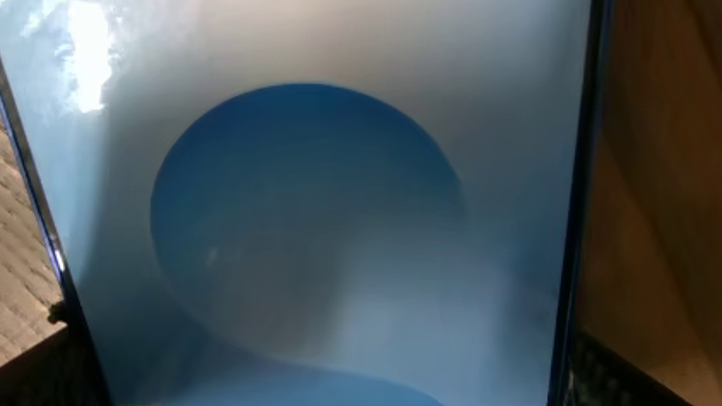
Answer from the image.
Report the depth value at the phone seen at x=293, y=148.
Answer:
2.8 inches
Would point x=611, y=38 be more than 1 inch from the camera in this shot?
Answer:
yes
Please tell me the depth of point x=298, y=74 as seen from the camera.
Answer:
2.7 inches
